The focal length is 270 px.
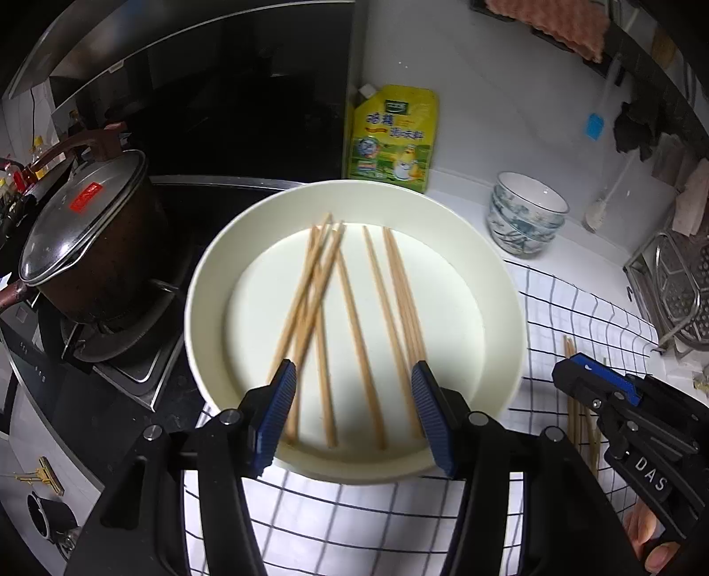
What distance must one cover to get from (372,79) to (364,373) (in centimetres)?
40.2

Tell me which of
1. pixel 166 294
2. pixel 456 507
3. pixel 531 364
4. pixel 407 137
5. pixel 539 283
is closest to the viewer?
pixel 456 507

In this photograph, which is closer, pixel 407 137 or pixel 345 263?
pixel 345 263

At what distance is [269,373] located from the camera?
220 millimetres

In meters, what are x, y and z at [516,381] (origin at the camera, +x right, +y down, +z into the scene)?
(0.125, 0.064, 0.175)

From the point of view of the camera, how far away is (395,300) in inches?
10.83

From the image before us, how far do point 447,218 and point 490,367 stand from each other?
166 mm

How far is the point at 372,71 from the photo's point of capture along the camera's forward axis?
30.1 cm

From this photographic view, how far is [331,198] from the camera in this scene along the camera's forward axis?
300 millimetres

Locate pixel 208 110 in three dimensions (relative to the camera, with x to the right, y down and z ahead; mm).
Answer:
(-231, -296, 308)

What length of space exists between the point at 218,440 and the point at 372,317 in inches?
8.18

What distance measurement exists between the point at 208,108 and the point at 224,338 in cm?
36.1

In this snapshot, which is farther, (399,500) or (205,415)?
(205,415)

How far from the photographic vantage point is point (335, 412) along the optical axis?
20.8cm

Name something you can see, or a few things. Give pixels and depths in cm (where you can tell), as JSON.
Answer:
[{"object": "white checked cloth", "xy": [355, 510], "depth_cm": 18.1}, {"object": "yellow seasoning pouch", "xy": [392, 137], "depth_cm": 36.4}, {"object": "wide cream plate", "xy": [195, 301], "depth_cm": 19.7}, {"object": "glass lid", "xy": [84, 221]}, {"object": "metal rack", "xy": [678, 287]}]

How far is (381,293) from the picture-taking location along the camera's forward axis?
0.276 meters

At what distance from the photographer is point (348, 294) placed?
27.1 cm

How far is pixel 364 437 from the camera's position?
19.8cm
